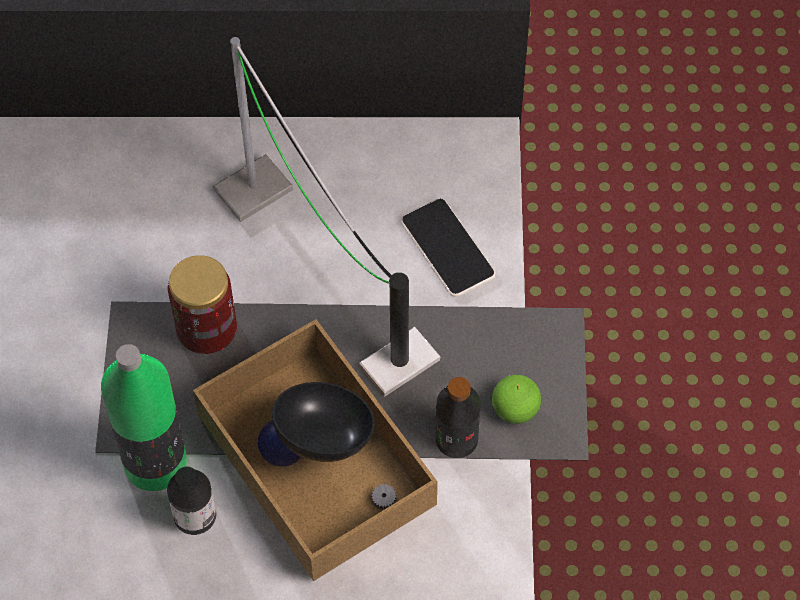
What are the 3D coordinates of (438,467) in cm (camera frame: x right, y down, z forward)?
(5.3, 23.1, 277.1)

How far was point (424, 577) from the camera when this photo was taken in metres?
2.69

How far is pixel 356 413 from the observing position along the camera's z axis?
274.2cm

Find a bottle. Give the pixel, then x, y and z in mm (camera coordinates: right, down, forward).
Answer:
[143,418], at (-327, 151, 2564)

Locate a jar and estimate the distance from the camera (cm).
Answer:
(202,304), 274.0 cm

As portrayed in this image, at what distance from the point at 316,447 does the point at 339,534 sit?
123 mm

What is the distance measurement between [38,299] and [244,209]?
327 millimetres

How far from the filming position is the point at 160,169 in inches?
118.89

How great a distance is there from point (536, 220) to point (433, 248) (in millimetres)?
1028

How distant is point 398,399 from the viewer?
2821mm

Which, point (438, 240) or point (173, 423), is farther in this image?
point (438, 240)

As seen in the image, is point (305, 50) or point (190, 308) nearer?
point (190, 308)

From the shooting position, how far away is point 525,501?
2744 millimetres

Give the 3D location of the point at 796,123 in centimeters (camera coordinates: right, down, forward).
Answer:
(80.0, -35.6, 405.2)

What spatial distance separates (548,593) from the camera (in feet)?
11.64

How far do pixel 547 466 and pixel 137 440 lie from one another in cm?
122.7

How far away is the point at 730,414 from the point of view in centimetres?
372.4

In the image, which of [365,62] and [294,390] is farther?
[365,62]

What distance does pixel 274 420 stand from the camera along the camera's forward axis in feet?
8.78
